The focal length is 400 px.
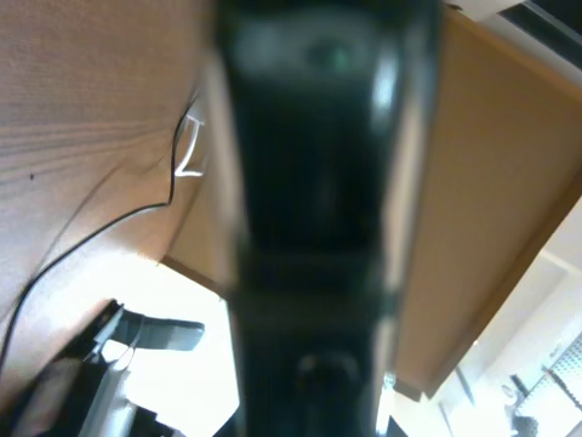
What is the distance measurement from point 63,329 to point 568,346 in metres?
2.589

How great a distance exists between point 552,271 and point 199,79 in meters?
2.768

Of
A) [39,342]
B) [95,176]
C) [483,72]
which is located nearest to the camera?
[95,176]

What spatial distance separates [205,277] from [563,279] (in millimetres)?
2531

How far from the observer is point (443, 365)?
3.351 ft

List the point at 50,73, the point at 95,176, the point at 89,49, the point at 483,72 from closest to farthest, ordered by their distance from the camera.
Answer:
the point at 50,73 < the point at 89,49 < the point at 95,176 < the point at 483,72

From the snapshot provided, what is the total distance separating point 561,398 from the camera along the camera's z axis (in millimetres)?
2001

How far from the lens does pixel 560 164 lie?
880mm

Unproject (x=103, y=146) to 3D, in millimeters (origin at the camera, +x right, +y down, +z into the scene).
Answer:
(-151, -58, 330)

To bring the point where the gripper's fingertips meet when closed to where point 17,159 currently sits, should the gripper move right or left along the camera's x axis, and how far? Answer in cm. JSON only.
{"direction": "left", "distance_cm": 16.1}

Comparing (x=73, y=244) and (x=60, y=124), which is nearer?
(x=60, y=124)

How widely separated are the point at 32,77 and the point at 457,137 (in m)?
0.857

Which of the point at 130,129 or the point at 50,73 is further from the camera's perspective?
the point at 130,129

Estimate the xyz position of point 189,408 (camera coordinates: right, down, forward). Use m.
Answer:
(-0.642, 1.214, 2.561)

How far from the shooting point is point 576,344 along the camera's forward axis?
6.912 ft

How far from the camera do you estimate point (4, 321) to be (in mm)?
322

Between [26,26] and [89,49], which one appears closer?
[26,26]

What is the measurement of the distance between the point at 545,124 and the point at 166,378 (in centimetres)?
247.7

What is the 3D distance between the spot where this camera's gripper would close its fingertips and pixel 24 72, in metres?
0.207

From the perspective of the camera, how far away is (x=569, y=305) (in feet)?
7.589

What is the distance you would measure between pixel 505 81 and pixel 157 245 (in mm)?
824

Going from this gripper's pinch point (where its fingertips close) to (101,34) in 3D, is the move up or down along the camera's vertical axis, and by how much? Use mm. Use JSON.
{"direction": "up", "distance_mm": 147}

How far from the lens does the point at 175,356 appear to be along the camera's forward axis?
8.205 feet

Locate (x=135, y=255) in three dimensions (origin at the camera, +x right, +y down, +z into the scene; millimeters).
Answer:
(-242, 58, 636)

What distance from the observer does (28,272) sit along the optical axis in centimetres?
31.7

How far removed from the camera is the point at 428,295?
0.982 metres

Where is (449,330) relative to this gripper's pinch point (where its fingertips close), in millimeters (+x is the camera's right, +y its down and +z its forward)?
(408, 260, 902)
